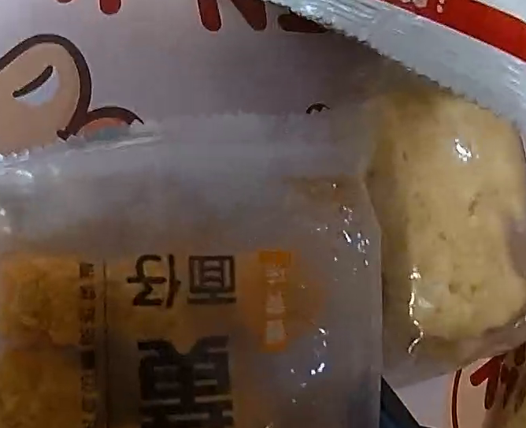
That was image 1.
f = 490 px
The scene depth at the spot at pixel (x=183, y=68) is one hundred thirty-six millimetres.
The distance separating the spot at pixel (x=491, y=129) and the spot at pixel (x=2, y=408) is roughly one hundred forty-three millimetres.
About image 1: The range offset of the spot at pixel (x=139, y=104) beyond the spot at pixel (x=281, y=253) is forty-two millimetres.
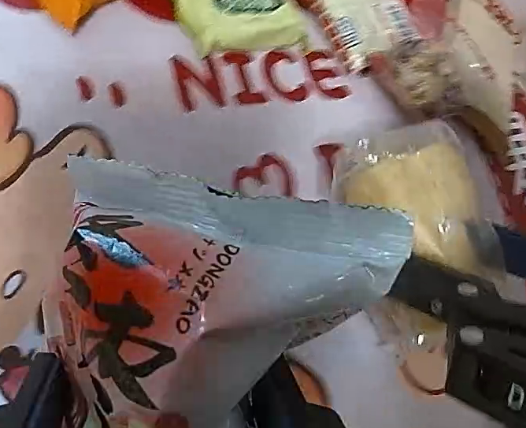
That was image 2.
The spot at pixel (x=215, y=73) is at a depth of two hundred twenty-six millimetres.
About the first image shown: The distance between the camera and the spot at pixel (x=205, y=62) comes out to one hundred thirty-eight millimetres.
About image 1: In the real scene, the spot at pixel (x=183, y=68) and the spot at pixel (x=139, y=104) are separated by eighteen millimetres, point to point.
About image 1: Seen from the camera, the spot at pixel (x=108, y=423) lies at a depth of seventy millimetres.
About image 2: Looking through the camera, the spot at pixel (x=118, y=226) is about ninety-four millimetres away.
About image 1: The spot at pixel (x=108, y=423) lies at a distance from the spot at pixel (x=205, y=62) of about one hundred four millimetres.
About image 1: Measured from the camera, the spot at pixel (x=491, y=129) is one hundred thirty-four millimetres away.
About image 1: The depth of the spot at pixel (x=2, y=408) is sixty-seven millimetres.
